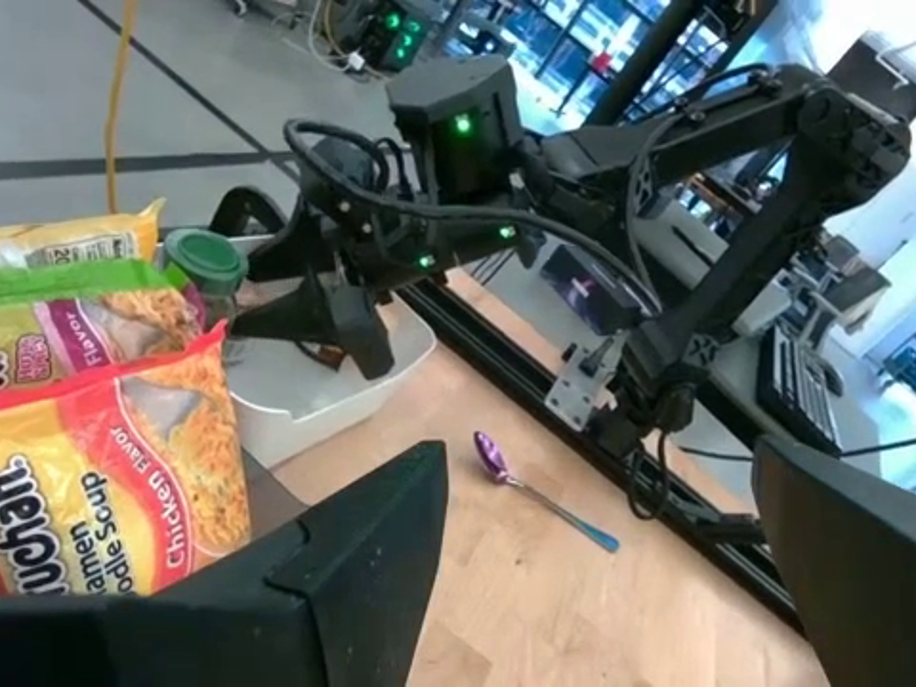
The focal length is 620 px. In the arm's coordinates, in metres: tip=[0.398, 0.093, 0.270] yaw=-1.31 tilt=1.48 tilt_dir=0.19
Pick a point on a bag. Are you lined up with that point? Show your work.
Bag: pixel (23, 325)
Spot straight below the gripper: below the image
Offset right in the image ≈ -0.151 m
Offset up in the image ≈ 0.121 m
Image right, in the arm's axes = (cos(yaw), sin(yaw)) = (cos(-1.31), sin(-1.31)) = (0.258, -0.966)
Image up, in the arm's axes = (-sin(yaw), cos(yaw)) = (0.966, 0.258)
Move = offset right · image right + offset up · image up = -0.151 · (0.258, -0.966) + 0.121 · (0.966, 0.258) = (0.078, 0.177) m
New position = tip + move = (0.398, 0.093) + (0.078, 0.177) = (0.476, 0.270) m
Length of the move = √(0.078² + 0.177²) = 0.193 m
Lined up (within 0.02 m)? 0.193 ≥ 0.02, so no
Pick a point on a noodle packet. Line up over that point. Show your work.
Noodle packet: pixel (83, 466)
Spot straight below the gripper: below the image
Offset right in the image ≈ -0.106 m
Offset up in the image ≈ 0.100 m
Image right, in the arm's axes = (cos(yaw), sin(yaw)) = (cos(-1.31), sin(-1.31)) = (0.258, -0.966)
Image up, in the arm's axes = (-sin(yaw), cos(yaw)) = (0.966, 0.258)
Move = offset right · image right + offset up · image up = -0.106 · (0.258, -0.966) + 0.100 · (0.966, 0.258) = (0.069, 0.128) m
New position = tip + move = (0.398, 0.093) + (0.069, 0.128) = (0.467, 0.221) m
Length of the move = √(0.069² + 0.128²) = 0.145 m
Lined up before moving (within 0.02 m)? 0.145 ≥ 0.02, so no
